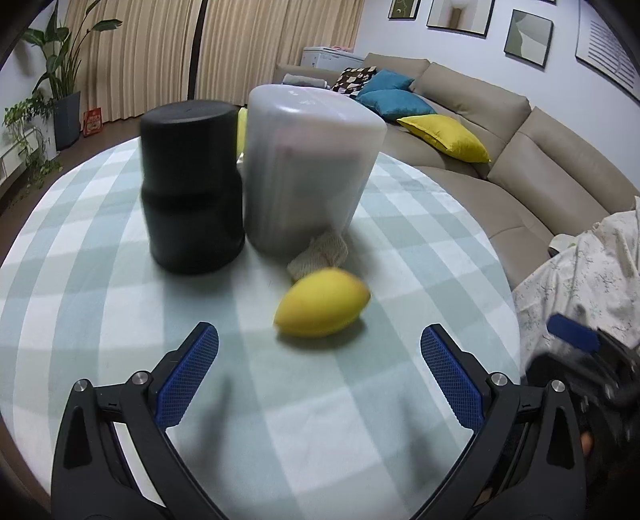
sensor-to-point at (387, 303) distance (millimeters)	190
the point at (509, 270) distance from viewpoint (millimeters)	438
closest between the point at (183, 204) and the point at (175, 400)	point at (175, 400)
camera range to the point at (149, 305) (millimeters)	142
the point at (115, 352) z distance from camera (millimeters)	110
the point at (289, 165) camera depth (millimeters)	146
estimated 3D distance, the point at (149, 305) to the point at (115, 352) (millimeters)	44
